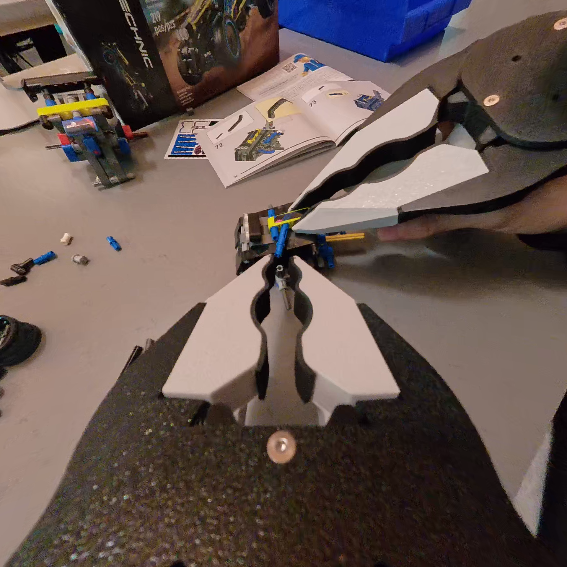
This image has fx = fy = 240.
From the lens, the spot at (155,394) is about 2.5 in away.
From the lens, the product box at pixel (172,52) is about 10.4 in away.
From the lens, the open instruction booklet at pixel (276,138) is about 10.2 in away.
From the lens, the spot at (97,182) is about 9.5 in away.
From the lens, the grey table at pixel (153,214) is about 9.0 in away.
